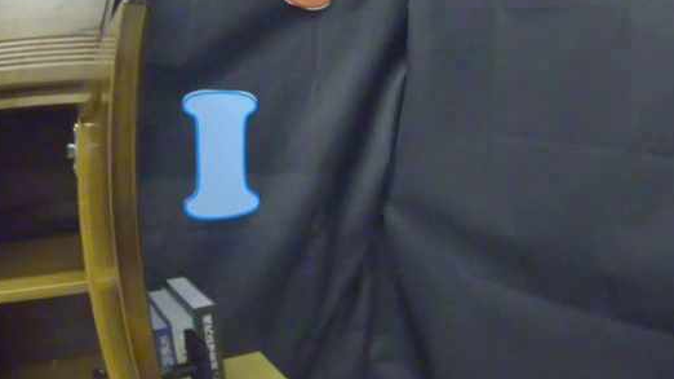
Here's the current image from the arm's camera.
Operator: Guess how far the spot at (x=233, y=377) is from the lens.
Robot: 27.5 in, roughly.
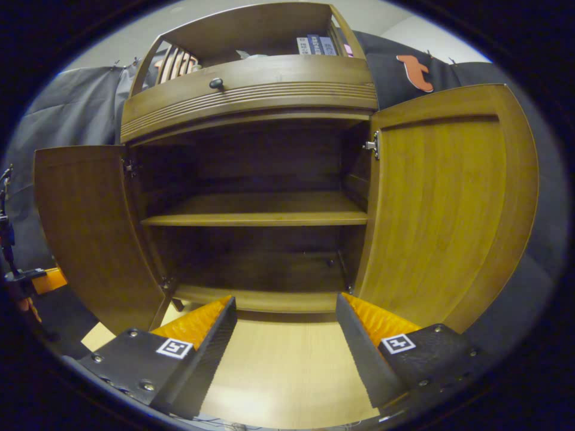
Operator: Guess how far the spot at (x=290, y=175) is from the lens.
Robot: 22.2 in, roughly.
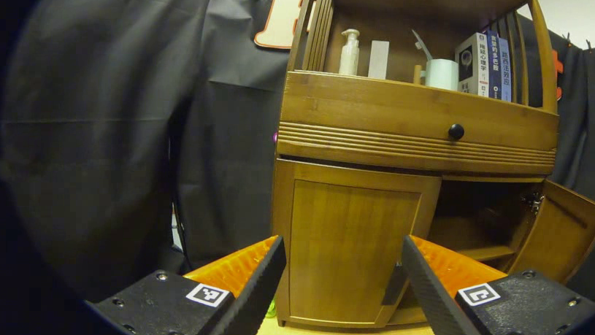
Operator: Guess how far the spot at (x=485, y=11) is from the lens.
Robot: 15.0 in, roughly.
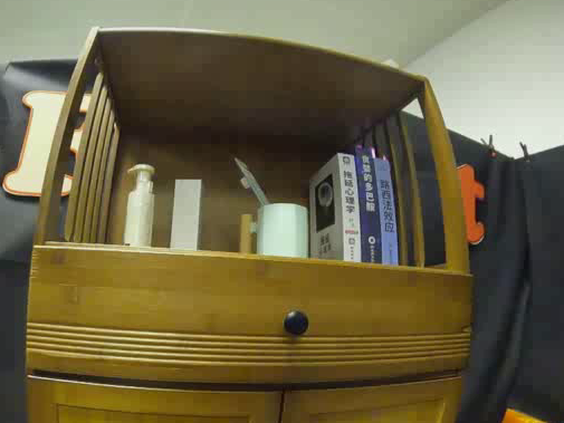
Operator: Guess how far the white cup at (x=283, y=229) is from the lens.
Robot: 21.0 in, roughly.
